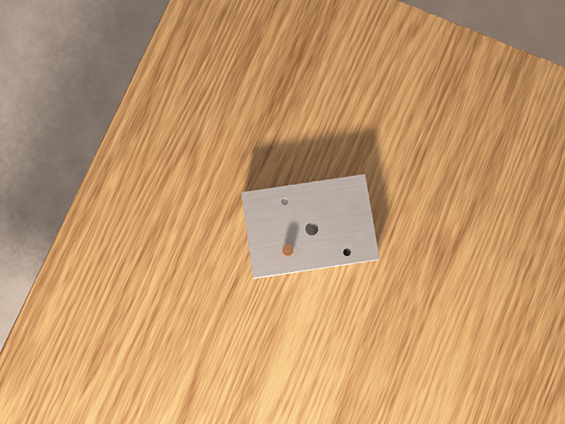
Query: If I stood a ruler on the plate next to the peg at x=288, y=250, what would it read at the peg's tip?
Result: 1.3 centimeters
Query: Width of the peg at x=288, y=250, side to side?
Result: 1.0 centimeters
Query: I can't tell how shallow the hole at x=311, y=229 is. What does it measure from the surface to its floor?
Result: 1.9 centimeters
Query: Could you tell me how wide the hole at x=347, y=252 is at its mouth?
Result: 0.8 centimeters
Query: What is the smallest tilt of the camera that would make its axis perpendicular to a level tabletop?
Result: 7°
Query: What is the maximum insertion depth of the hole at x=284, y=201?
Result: 0.3 centimeters
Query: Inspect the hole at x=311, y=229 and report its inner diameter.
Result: 1.2 centimeters
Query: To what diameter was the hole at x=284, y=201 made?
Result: 0.7 centimeters
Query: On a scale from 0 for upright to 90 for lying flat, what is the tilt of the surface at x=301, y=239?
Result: 90°
